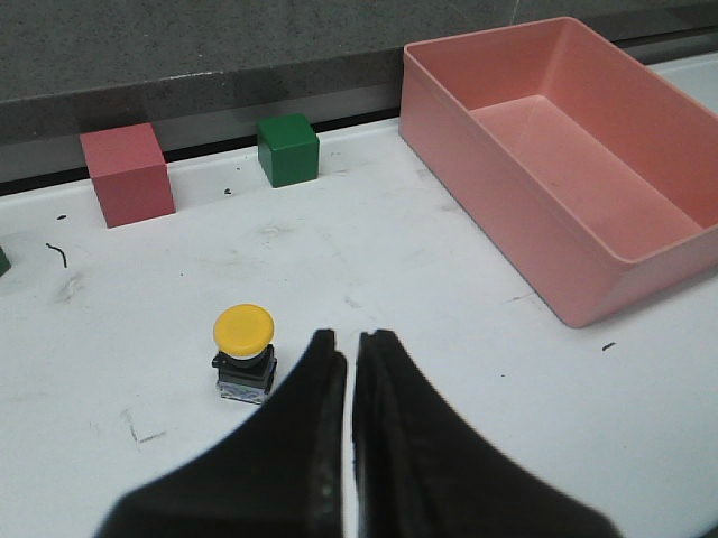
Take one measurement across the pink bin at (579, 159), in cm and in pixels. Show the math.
Real span ~ 32.2 cm
Opposite edges: (478, 33), (688, 275)
Span in pixels = sqrt((688 - 478)**2 + (275 - 33)**2) = 320 px
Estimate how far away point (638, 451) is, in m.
0.388
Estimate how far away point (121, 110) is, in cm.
49.1
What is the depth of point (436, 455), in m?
0.071
